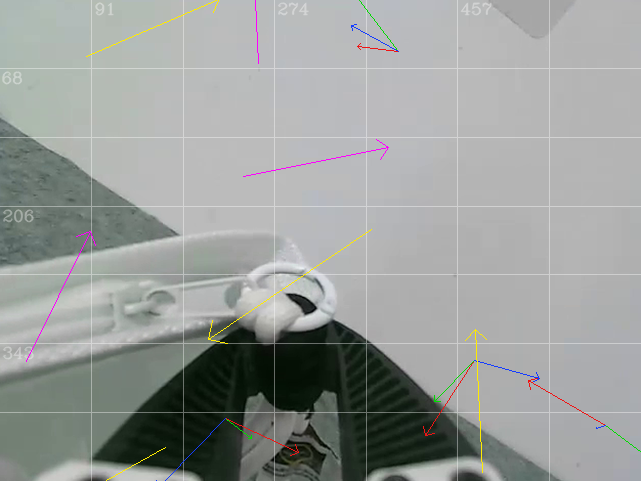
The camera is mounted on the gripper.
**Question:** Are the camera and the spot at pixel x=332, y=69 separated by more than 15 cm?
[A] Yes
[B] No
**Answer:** [A] Yes

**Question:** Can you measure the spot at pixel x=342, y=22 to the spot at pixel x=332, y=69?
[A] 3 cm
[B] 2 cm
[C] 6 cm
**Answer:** [A] 3 cm

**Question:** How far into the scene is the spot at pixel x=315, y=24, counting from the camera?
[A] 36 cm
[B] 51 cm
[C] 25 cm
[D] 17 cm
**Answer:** [A] 36 cm

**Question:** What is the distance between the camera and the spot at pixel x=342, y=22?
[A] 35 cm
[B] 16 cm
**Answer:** [A] 35 cm

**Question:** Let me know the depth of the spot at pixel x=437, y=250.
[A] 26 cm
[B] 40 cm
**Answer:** [B] 40 cm

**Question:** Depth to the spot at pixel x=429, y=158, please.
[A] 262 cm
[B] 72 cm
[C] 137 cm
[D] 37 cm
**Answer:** [D] 37 cm

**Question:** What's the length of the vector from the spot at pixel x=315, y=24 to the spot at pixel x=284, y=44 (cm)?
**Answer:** 3 cm.

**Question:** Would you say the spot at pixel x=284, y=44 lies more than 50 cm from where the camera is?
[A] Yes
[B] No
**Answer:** [B] No

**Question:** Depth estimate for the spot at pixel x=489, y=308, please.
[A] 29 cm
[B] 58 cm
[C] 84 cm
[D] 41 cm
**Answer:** [D] 41 cm

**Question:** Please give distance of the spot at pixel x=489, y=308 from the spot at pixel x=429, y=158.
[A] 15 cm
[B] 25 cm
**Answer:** [A] 15 cm

